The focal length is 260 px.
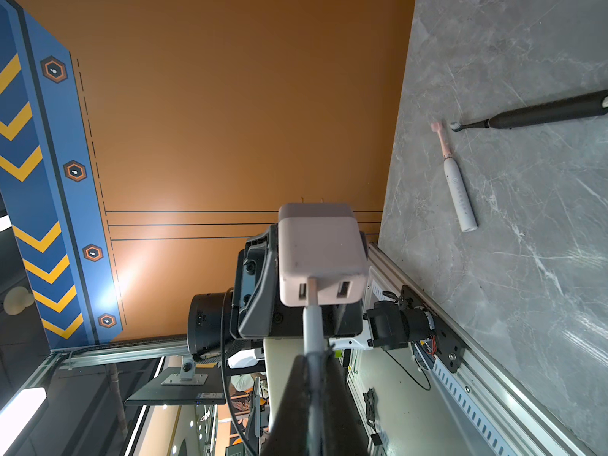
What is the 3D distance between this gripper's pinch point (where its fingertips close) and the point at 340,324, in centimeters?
8.4

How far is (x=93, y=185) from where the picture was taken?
2.083ft

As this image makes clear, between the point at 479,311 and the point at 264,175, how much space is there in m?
0.563

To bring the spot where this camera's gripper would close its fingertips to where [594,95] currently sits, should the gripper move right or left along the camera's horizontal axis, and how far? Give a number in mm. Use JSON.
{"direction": "right", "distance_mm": 314}

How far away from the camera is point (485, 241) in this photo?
0.418 m

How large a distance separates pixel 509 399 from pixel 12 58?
1071 mm

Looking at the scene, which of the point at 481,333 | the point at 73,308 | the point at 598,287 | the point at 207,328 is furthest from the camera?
the point at 73,308

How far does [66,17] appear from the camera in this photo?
52.3 cm

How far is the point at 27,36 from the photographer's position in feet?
1.713

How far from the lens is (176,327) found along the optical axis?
2.648 ft

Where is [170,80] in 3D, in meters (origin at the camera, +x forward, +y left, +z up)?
(0.591, 0.303, 0.314)

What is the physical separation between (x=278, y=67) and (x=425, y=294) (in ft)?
2.009

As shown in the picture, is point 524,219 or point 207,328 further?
point 524,219

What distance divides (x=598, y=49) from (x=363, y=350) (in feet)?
2.890

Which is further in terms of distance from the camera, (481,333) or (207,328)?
(481,333)

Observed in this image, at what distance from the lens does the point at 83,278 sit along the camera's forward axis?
703 mm

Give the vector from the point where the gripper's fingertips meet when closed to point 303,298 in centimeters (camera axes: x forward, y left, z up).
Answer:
(2.3, 0.5, 1.9)

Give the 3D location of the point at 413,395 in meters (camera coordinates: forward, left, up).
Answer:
(0.626, -0.271, -0.385)

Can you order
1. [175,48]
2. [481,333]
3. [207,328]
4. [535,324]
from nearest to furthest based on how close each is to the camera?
[207,328], [535,324], [481,333], [175,48]

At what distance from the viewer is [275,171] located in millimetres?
705

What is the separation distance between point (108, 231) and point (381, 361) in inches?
32.73

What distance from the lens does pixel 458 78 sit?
0.469 metres

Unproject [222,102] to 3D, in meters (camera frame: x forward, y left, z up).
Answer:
(0.625, 0.198, 0.285)

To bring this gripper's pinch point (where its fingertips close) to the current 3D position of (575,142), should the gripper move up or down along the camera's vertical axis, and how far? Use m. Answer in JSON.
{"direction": "up", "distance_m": 0.146}

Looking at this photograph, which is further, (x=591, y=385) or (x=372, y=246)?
(x=372, y=246)

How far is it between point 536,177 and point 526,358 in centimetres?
24.2

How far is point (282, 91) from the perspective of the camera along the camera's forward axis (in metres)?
0.641
